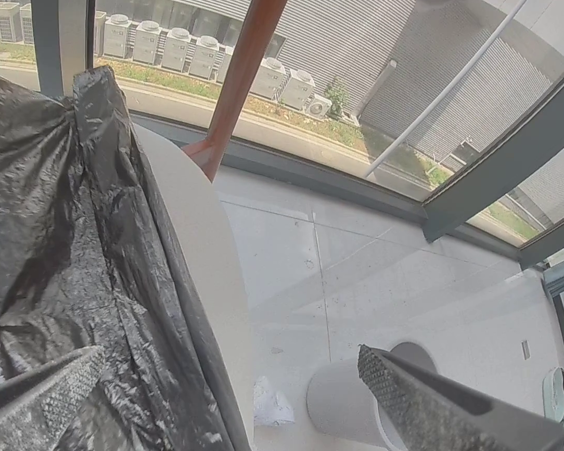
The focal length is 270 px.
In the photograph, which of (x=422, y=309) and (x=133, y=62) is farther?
(x=422, y=309)

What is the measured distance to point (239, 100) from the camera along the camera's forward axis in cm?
26.3

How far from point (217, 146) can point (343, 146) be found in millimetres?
675

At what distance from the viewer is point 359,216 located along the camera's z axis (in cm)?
101.9

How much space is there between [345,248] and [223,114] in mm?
710

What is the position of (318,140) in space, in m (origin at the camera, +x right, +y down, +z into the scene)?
(0.122, -0.270, 0.862)

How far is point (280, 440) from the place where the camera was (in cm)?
51.9

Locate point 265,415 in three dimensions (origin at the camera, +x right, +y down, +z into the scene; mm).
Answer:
(-19, 377, 478)

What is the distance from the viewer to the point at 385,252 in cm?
99.7

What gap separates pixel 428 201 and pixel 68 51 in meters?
1.404

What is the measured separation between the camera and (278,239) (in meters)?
0.782

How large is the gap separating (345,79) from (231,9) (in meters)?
0.349

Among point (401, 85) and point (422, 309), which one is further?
point (422, 309)

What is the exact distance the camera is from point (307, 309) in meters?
0.717

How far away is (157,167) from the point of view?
0.717ft

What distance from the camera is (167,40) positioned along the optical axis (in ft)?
1.743

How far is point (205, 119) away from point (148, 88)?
0.191m

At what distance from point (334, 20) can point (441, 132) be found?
0.554 m

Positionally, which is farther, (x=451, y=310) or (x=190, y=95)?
(x=451, y=310)

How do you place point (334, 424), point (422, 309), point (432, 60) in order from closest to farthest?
point (334, 424) → point (432, 60) → point (422, 309)

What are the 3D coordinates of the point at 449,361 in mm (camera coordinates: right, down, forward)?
(645, 498, 906)

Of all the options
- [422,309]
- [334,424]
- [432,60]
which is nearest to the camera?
[334,424]

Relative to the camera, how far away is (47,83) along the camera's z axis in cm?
42.1
